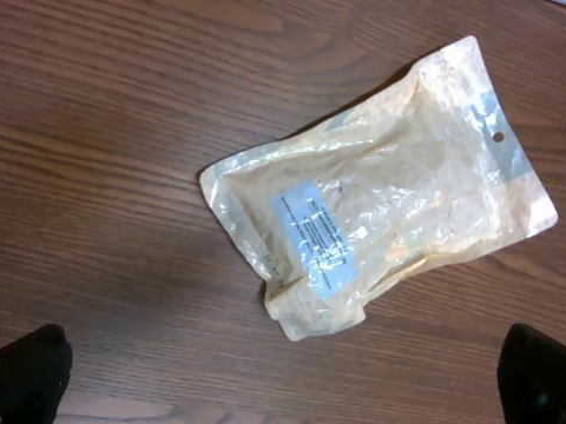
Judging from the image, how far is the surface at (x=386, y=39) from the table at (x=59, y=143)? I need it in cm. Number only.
24.5
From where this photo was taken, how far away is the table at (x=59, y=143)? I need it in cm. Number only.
23.6
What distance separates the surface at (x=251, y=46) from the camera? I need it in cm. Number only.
26.7
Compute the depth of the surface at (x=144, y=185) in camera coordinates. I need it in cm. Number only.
25.3
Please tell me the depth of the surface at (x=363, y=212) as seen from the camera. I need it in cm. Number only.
26.3
